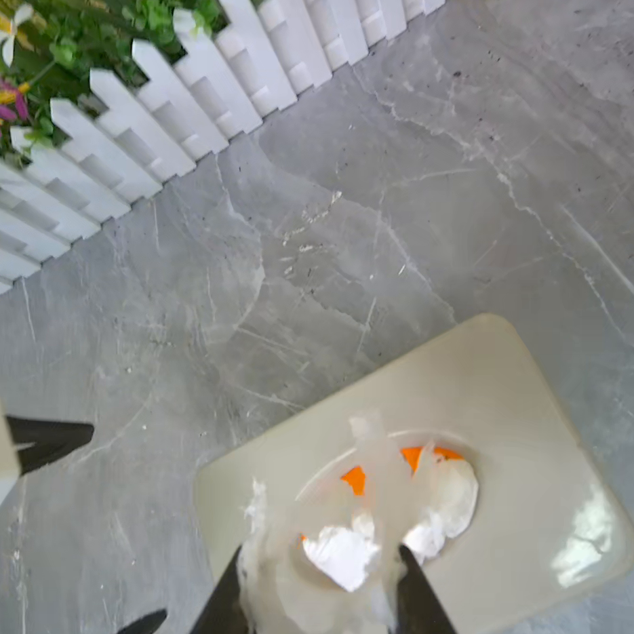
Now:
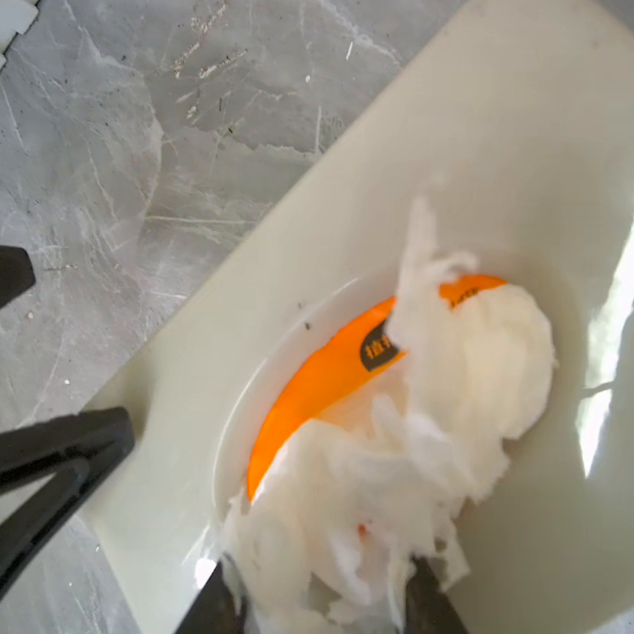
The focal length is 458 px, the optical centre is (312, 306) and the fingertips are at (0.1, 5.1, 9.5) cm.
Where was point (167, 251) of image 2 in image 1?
[247, 357]
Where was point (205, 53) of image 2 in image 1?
[307, 236]
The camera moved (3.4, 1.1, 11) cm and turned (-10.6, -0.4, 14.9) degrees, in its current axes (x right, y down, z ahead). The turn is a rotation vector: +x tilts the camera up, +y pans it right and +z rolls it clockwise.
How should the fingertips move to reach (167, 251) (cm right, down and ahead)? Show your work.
Match in image 1: (247, 357)
Lens distortion: small
Without the rotation = (247, 357) rotated by (10.6, 0.4, -14.9) degrees = (255, 287)
Parallax in x = 255 - 167 = 88 px
Pixels from centre = 255 - 312 = -57 px
Depth = (focal length * move right - pixels from centre * move ahead) / parallax = (458 * 3.4 - (-57) * 11) / 88 = (1557.2 - (-627)) / 88 = 2184.2 / 88 = 24.8 cm
Right of the camera: about -7.9 cm
Down from the camera: about -2.8 cm
From the fingertips = (right, down, depth) - fingertips = (-7.9, -2.8, 24.8) - (0.1, 5.1, 9.5) = (-8.0, -7.9, 15.3) cm
Between the fingers? no
